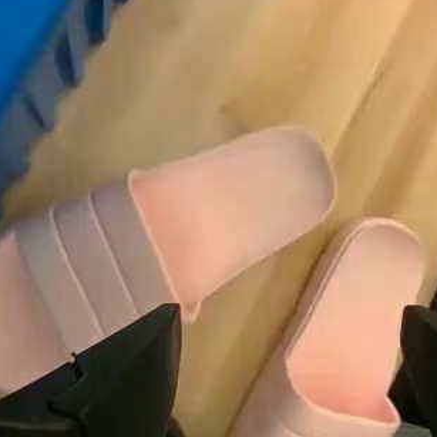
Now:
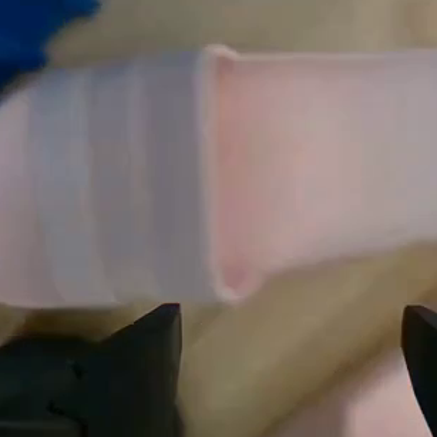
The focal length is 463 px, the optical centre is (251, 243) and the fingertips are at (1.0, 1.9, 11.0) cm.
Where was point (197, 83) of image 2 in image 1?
[132, 198]
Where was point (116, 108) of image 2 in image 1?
[82, 231]
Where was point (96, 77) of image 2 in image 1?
[57, 216]
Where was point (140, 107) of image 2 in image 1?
[99, 225]
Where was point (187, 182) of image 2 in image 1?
[145, 260]
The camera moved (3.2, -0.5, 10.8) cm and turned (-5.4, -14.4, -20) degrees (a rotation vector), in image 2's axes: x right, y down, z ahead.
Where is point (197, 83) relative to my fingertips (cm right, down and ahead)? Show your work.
In image 1: (132, 198)
Lens distortion: small
Corrected for the turn = (132, 198) rotated by (5.4, 14.4, 20) degrees = (277, 138)
Parallax in x = 277 - 197 = 80 px
Pixels from centre = 277 - 251 = 26 px
Depth = (focal length * move right - pixels from centre * move ahead) / parallax = (463 * 3.2 - 26 * 10.8) / 80 = (1481.6 - 280.8) / 80 = 1200.8 / 80 = 15.0 cm
Right of the camera = (x - centre x) * depth / focal length = (197 - 251) * 15.0 / 463 = -1.7 cm
Down from the camera = (y - centre y) * depth / focal length = (83 - 243) * 15.0 / 463 = -5.2 cm
From the fingertips = (right, down, depth) - fingertips = (-1.7, -5.2, 15.0) - (1.0, 1.9, 11.0) = (-2.7, -7.1, 4.0) cm
Between the fingers? no
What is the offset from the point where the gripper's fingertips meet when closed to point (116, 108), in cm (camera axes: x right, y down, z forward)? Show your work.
In image 1: (82, 231)
Lens distortion: small
Corrected for the turn = (82, 231) rotated by (5.4, 14.4, 20) degrees = (223, 154)
Parallax in x = 223 - 116 = 107 px
Pixels from centre = 223 - 251 = -28 px
Depth = (focal length * move right - pixels from centre * move ahead) / parallax = (463 * 3.2 - (-28) * 10.8) / 107 = (1481.6 - (-302.4)) / 107 = 1784 / 107 = 16.7 cm
Right of the camera = (x - centre x) * depth / focal length = (116 - 251) * 16.7 / 463 = -4.9 cm
Down from the camera = (y - centre y) * depth / focal length = (108 - 243) * 16.7 / 463 = -4.9 cm
From the fingertips = (right, down, depth) - fingertips = (-4.9, -4.9, 16.7) - (1.0, 1.9, 11.0) = (-5.9, -6.8, 5.7) cm
Between the fingers? no
